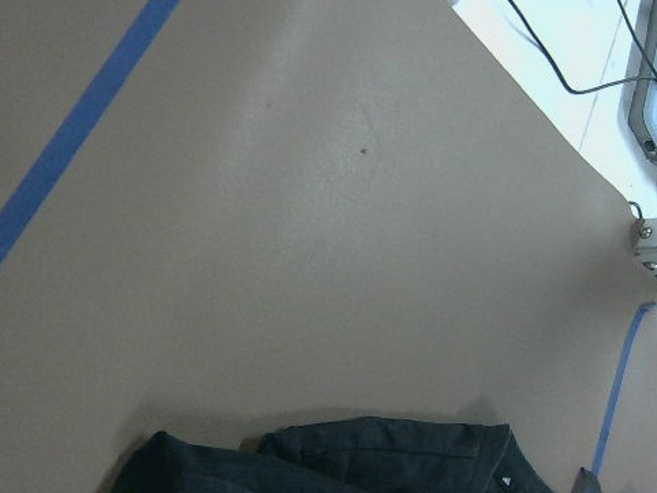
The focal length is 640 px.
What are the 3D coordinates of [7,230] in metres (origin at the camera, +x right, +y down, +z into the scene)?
(-0.116, -0.006, 0.232)

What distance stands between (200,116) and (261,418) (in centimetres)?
13.9

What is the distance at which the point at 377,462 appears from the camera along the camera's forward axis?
32.2cm

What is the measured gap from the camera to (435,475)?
34.1cm

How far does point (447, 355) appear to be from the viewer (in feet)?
1.186

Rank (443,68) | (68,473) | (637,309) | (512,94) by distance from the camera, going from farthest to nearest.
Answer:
(637,309), (512,94), (443,68), (68,473)

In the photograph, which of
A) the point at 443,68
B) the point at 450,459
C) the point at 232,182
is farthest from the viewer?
the point at 443,68

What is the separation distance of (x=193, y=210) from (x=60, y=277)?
0.060 metres

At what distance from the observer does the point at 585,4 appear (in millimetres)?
654

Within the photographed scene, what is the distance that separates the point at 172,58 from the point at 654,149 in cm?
59.9

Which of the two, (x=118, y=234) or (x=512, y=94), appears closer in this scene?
(x=118, y=234)

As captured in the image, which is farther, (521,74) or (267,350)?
(521,74)

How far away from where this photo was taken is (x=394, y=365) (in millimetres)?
339

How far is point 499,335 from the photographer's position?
0.388 m

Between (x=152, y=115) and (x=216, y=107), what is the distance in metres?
0.030

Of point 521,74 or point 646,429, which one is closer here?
point 646,429

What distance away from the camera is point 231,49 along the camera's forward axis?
28.9 cm

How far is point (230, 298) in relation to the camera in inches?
11.19

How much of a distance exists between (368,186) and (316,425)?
123 millimetres

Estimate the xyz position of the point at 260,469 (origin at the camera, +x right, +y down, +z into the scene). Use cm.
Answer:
(-3.0, 9.8, 28.2)

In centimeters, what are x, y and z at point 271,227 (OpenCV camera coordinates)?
(-2.7, -0.9, 29.8)

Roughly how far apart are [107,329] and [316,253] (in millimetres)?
105

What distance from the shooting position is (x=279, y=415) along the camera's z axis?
29.8 centimetres
